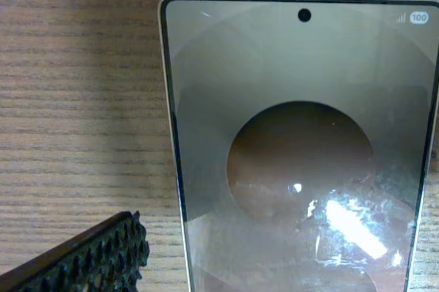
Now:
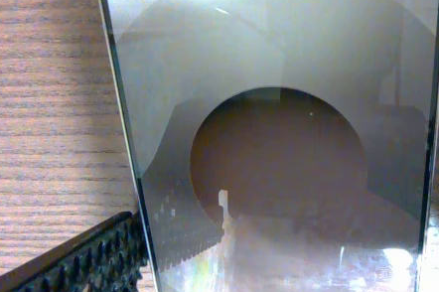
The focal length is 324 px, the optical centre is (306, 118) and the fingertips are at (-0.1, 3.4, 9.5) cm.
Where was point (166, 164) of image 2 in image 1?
[205, 162]
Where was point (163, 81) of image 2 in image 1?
[208, 93]
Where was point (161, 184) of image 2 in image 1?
[199, 180]
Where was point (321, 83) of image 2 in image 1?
[343, 100]
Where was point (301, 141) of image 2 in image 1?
[322, 146]
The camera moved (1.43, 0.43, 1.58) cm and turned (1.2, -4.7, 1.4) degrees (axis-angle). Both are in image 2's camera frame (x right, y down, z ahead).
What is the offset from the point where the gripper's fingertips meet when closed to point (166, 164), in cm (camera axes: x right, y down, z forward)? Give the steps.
Same point in image 1: (205, 162)
Lens distortion: small
Corrected for the turn = (205, 162) rotated by (-1.2, 4.7, -1.4) degrees = (234, 170)
Disparity in x = 234 - 166 = 68 px
Pixels from centre = 234 - 306 = -72 px
Depth = (focal length * move right - pixels from centre * move ahead) / disparity = (324 * 1.43 - (-72) * 1.58) / 68 = (463.32 - (-113.76)) / 68 = 577.08 / 68 = 8.5 cm
Right of the camera = (x - centre x) * depth / focal length = (166 - 306) * 8.5 / 324 = -3.7 cm
Down from the camera = (y - centre y) * depth / focal length = (164 - 118) * 8.5 / 324 = 1.2 cm
From the fingertips = (right, down, depth) - fingertips = (-3.7, 1.2, 8.5) - (-0.1, 3.4, 9.5) = (-3.6, -2.2, -1.0) cm
Would the fingertips close on that exact spot? no
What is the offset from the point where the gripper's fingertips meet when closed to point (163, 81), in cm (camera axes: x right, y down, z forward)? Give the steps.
Same point in image 1: (208, 93)
Lens distortion: small
Corrected for the turn = (208, 93) rotated by (-1.2, 4.7, -1.4) degrees = (236, 102)
Disparity in x = 236 - 163 = 73 px
Pixels from centre = 236 - 306 = -70 px
Depth = (focal length * move right - pixels from centre * move ahead) / disparity = (324 * 1.43 - (-70) * 1.58) / 73 = (463.32 - (-110.6)) / 73 = 573.92 / 73 = 7.9 cm
Right of the camera = (x - centre x) * depth / focal length = (163 - 306) * 7.9 / 324 = -3.5 cm
Down from the camera = (y - centre y) * depth / focal length = (81 - 118) * 7.9 / 324 = -0.9 cm
From the fingertips = (right, down, depth) - fingertips = (-3.5, -0.9, 7.9) - (-0.1, 3.4, 9.5) = (-3.4, -4.3, -1.6) cm
Would the fingertips close on that exact spot? no
